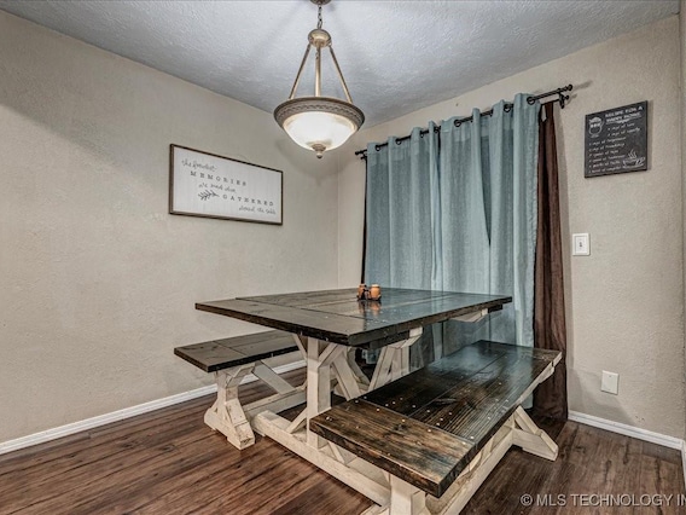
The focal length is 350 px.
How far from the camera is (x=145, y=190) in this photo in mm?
2344

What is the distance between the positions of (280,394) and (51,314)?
137cm

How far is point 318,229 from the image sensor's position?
3.37 m

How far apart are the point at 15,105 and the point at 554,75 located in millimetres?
3116

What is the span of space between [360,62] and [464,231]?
1344 mm

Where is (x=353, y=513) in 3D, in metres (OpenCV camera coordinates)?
(0.04, 1.00, 1.35)

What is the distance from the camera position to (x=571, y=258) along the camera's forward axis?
2.08m

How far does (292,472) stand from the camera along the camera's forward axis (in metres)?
1.61

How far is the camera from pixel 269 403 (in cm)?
215

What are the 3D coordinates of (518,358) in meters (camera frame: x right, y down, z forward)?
(0.92, 0.53, 1.77)

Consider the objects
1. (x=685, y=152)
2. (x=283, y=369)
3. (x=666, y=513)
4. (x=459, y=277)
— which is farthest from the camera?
(x=283, y=369)

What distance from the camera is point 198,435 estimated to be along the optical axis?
1980 millimetres

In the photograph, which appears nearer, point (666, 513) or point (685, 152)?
point (666, 513)

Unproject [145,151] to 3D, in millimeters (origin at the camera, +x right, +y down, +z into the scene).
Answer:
(-1298, -697, 2340)

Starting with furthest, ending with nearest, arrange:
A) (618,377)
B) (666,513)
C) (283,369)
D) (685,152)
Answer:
1. (283,369)
2. (618,377)
3. (685,152)
4. (666,513)

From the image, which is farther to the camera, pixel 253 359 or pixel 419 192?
pixel 419 192

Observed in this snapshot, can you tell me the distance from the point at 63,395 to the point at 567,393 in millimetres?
2958

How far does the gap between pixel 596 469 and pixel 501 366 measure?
0.61 meters

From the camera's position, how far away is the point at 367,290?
2039 millimetres

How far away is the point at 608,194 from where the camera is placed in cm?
195

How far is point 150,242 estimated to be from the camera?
7.74 ft

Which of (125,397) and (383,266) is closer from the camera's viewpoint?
(125,397)

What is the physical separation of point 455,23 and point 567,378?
85.3 inches
